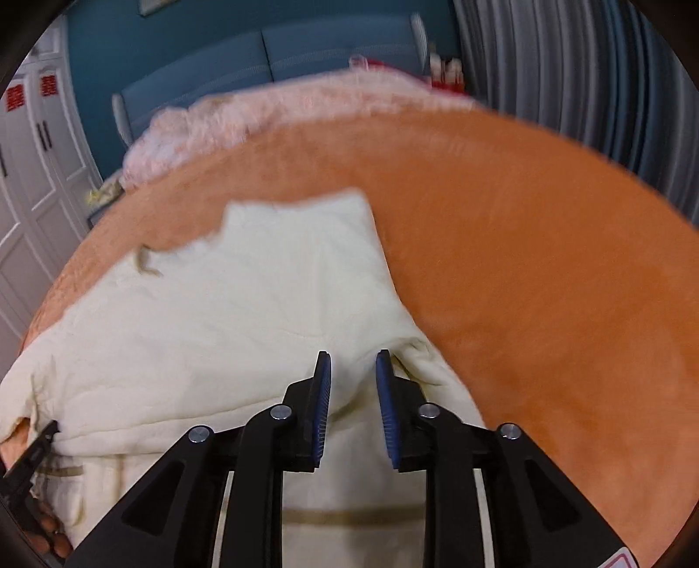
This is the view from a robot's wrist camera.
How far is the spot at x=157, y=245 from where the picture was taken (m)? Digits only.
0.371
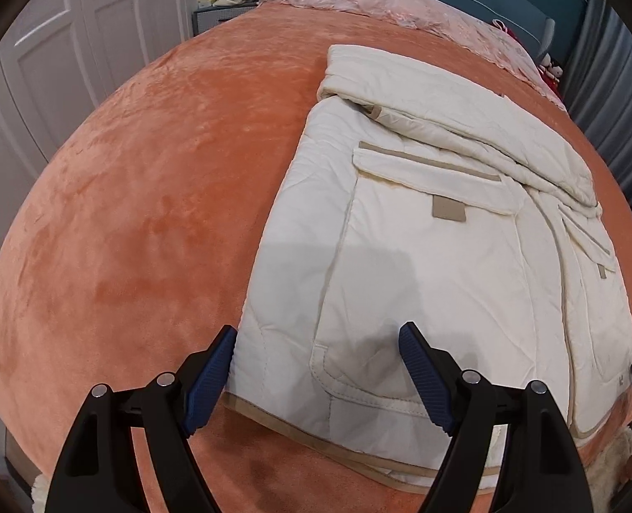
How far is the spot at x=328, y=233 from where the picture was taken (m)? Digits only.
0.146
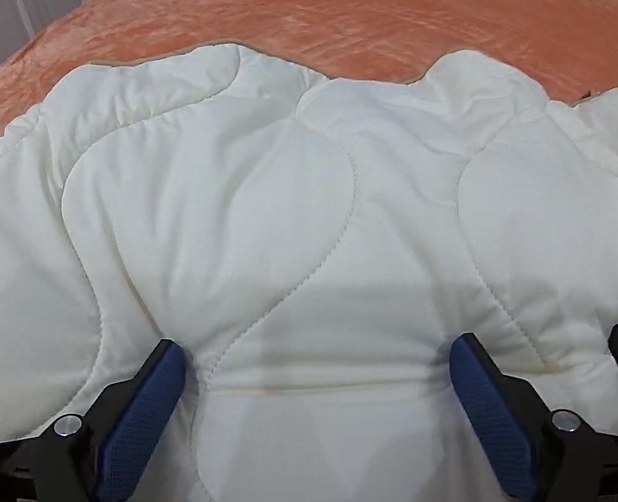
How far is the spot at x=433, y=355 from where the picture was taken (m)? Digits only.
0.111
